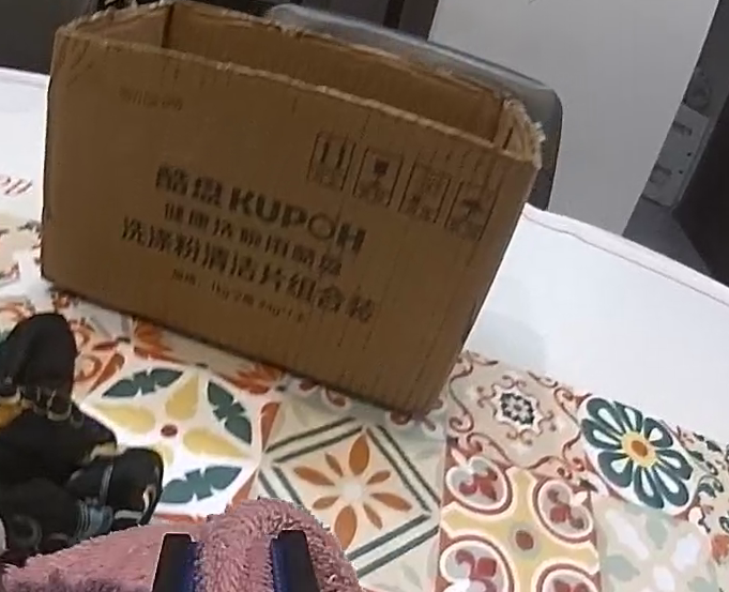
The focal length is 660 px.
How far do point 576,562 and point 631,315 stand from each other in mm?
296

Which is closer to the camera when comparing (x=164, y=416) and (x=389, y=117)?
(x=389, y=117)

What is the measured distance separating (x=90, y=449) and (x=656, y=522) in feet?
1.01

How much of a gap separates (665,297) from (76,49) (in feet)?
1.80

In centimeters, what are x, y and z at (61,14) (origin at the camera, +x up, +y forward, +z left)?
(34.4, 66.8, 33.5)

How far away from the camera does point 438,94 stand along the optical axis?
0.40 m

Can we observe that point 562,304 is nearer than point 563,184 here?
Yes

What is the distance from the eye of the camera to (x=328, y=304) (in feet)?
1.05

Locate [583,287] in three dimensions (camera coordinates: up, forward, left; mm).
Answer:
(11, 554, -192)

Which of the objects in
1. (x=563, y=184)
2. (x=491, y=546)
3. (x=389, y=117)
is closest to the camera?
(x=389, y=117)

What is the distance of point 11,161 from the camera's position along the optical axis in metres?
0.47

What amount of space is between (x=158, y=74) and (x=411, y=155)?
0.382 ft

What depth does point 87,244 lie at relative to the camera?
1.072 ft

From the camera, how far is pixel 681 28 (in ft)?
4.14

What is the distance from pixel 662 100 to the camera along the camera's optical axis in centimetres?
135.4

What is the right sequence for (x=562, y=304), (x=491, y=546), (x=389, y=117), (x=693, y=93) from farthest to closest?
(x=693, y=93) → (x=562, y=304) → (x=491, y=546) → (x=389, y=117)

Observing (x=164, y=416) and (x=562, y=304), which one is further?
(x=562, y=304)

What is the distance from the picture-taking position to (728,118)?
307.7cm

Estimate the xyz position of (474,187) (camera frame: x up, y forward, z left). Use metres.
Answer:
(0.046, 0.278, -0.048)

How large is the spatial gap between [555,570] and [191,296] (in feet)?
0.76

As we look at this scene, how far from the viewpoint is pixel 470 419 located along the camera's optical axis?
0.37m

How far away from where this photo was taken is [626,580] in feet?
0.99

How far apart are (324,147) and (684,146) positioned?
360.5cm
